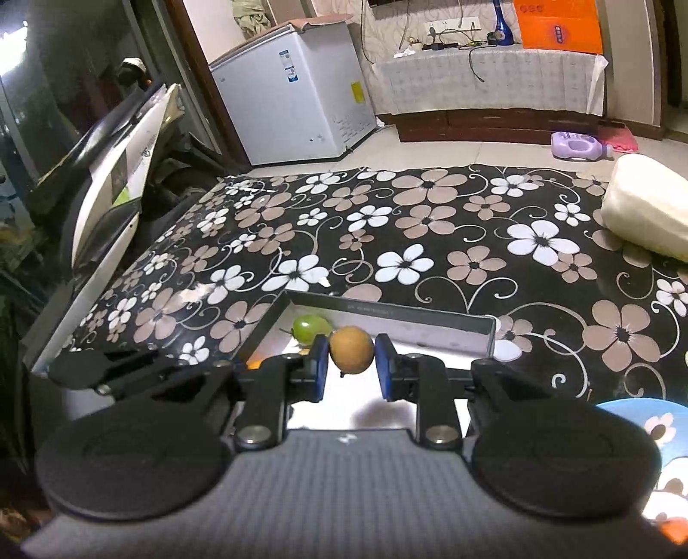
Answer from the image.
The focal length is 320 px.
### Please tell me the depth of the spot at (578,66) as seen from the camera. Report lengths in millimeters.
932 mm.

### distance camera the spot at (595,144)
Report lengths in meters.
1.052 m.

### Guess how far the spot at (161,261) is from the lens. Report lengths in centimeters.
49.3 cm.

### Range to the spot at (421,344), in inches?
8.9 in.

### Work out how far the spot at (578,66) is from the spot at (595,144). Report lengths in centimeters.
37.1 cm.

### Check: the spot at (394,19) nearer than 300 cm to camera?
Yes.

